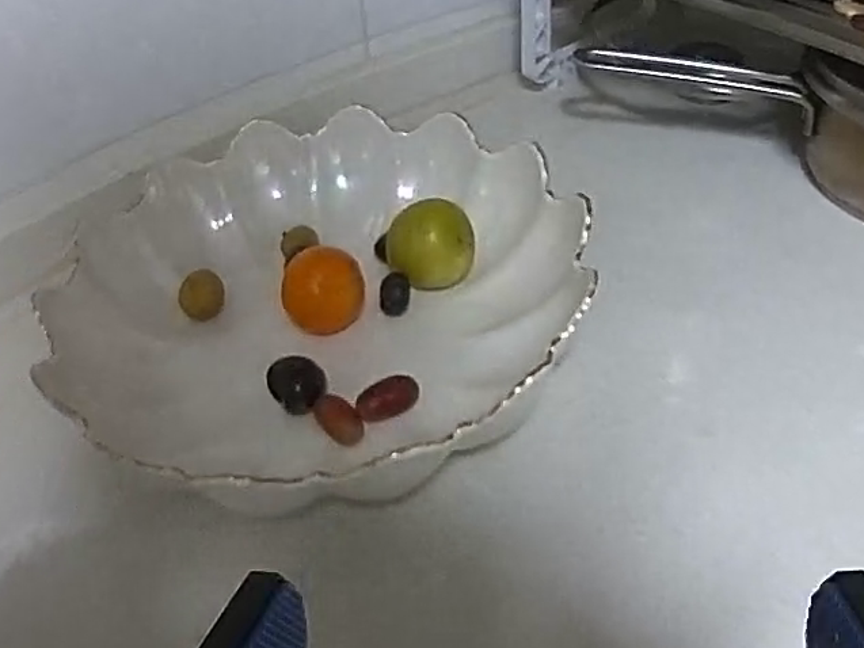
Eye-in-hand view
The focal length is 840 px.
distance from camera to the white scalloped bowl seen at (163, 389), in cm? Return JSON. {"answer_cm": 39.8}
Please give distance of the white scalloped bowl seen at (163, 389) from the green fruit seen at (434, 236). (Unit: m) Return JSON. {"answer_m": 0.164}
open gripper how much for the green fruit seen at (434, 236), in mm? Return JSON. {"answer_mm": 48}
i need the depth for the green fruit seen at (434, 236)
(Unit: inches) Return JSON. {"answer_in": 17.1}
